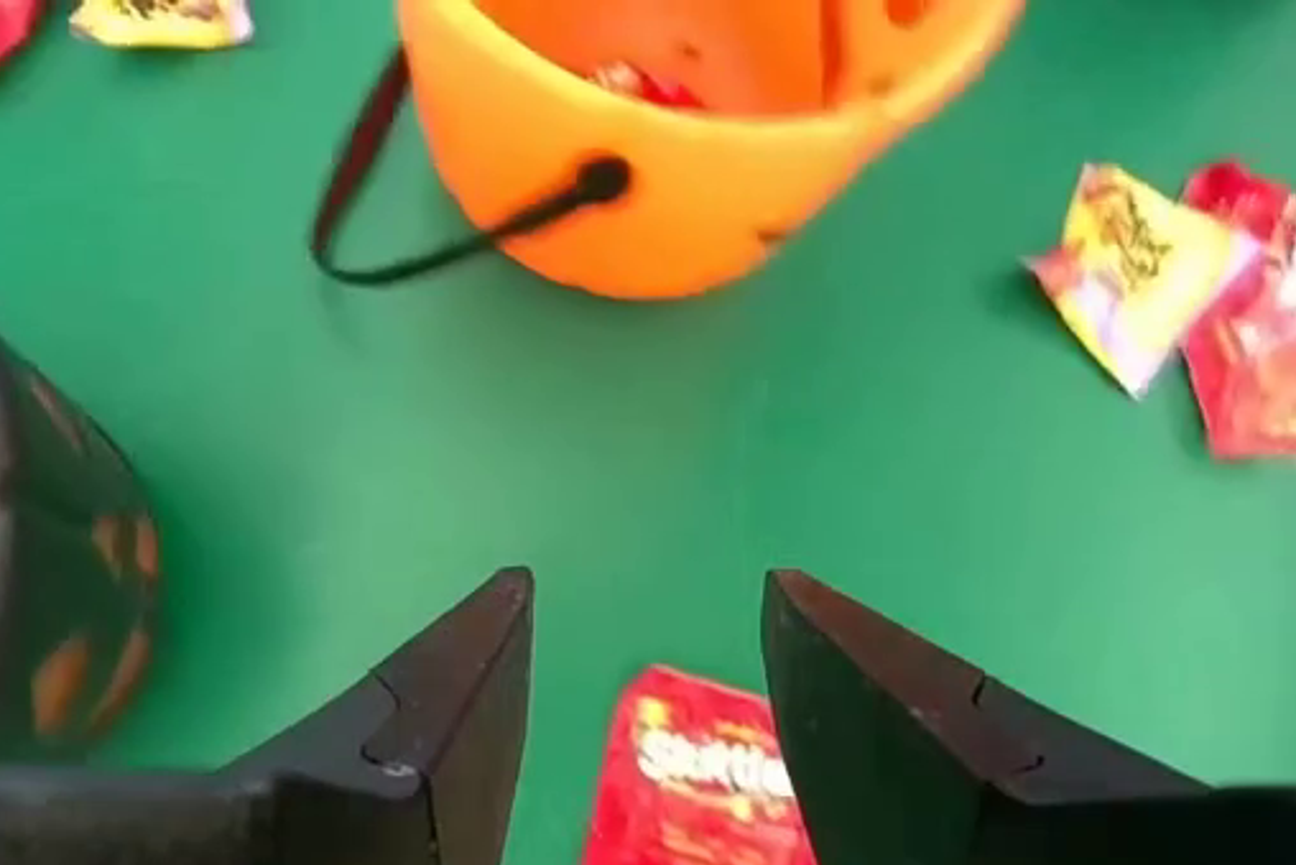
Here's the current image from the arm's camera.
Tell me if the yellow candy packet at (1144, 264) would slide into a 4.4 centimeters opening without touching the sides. no
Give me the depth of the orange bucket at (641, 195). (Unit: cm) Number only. 21.5
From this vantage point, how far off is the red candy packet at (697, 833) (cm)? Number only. 27.1
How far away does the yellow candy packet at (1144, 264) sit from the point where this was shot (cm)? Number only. 33.1
